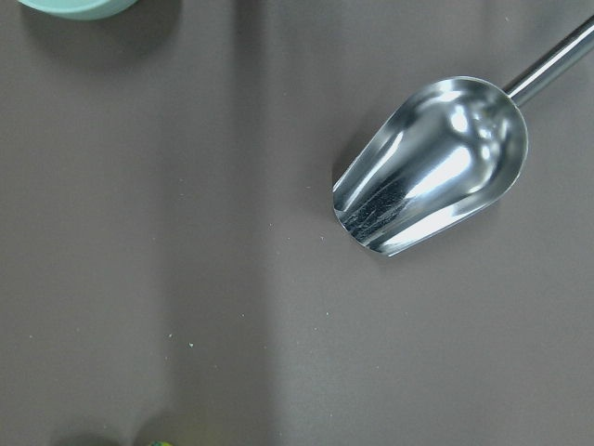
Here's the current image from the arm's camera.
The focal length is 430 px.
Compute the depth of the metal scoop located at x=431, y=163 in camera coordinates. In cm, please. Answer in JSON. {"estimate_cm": 32}
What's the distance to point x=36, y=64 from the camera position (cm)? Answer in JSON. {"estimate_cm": 36}
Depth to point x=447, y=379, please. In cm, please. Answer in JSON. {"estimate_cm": 36}
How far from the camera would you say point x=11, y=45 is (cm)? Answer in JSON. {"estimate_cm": 36}
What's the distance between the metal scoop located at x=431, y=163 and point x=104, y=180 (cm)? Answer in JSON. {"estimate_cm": 26}
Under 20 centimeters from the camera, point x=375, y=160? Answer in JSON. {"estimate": false}
